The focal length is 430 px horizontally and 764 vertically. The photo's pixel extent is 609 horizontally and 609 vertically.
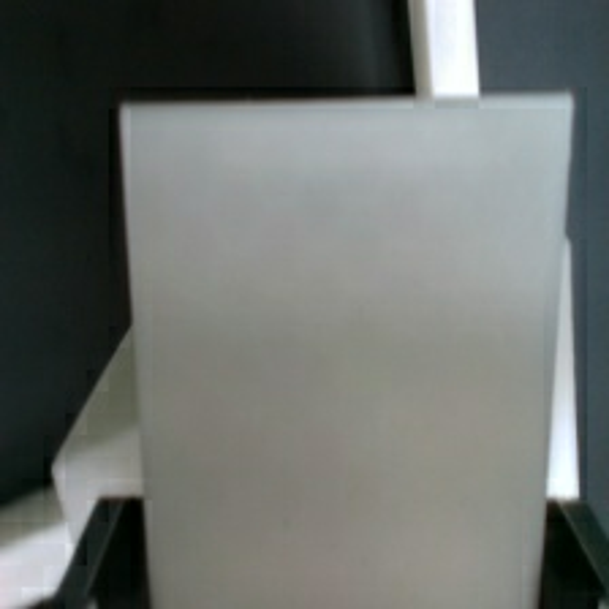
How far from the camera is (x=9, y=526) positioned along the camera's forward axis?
0.813ft

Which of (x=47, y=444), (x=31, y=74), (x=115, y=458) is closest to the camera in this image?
(x=115, y=458)

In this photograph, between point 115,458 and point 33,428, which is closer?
point 115,458

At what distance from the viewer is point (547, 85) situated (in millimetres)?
217

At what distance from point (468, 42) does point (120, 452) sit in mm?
161

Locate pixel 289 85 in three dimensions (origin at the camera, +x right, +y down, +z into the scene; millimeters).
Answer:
(-10, -60, 214)

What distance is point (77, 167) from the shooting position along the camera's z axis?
0.22 metres

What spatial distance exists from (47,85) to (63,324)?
0.07 meters

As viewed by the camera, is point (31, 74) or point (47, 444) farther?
point (47, 444)

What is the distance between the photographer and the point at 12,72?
21.1cm

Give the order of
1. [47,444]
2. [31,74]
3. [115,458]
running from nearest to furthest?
1. [115,458]
2. [31,74]
3. [47,444]

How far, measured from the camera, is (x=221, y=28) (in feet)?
0.69

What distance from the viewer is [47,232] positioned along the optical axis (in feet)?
0.73

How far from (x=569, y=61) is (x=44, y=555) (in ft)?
1.05

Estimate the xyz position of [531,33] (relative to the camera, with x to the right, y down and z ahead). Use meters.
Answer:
(0.110, -0.074, 0.213)

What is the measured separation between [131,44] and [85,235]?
6.1 centimetres

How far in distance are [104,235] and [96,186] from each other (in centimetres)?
1.4

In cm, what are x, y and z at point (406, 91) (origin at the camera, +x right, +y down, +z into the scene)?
(4.9, -5.9, 21.6)

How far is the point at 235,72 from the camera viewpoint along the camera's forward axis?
0.698ft

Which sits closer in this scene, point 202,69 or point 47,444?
point 202,69

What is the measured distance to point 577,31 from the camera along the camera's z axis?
0.697 ft

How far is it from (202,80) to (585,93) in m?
0.19

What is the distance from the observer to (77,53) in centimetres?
21.0
